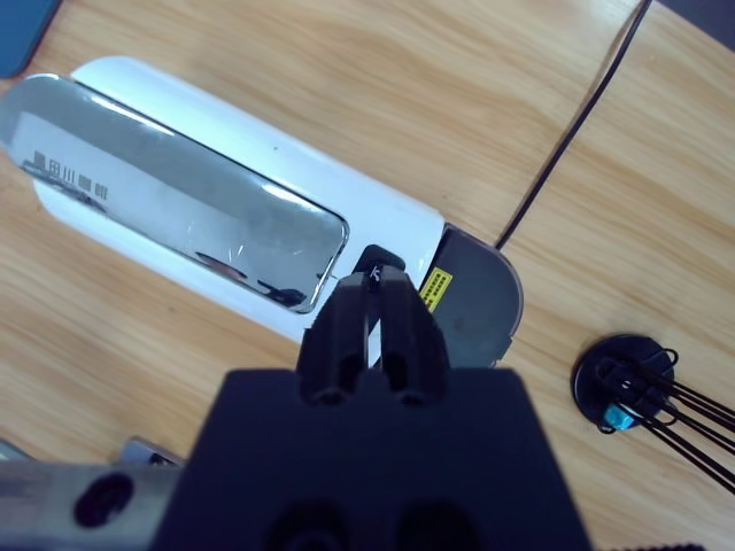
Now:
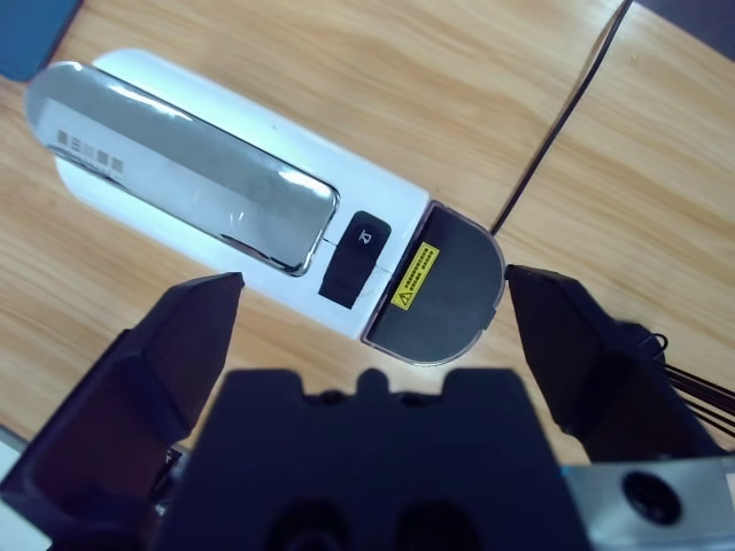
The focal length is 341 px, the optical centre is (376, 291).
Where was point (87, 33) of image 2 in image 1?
[72, 27]
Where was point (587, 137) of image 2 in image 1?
[602, 143]
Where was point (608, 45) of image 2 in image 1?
[627, 45]
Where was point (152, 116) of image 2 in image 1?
[140, 135]
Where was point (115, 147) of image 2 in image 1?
[99, 171]
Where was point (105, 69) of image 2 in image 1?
[84, 81]
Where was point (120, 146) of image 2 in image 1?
[105, 169]
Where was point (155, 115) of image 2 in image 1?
[144, 134]
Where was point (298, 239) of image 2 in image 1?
[304, 273]
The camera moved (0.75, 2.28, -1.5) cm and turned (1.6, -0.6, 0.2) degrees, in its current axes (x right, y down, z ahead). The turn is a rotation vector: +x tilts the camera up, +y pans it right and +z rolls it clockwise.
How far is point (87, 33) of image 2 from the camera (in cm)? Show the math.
Match in image 1: (72, 27)
Lens distortion: too large to triangulate
Depth by eye ~ 37.4 cm
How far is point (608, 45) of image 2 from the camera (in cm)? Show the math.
Match in image 1: (627, 45)
Lens distortion: too large to triangulate
Depth by eye ~ 34.9 cm
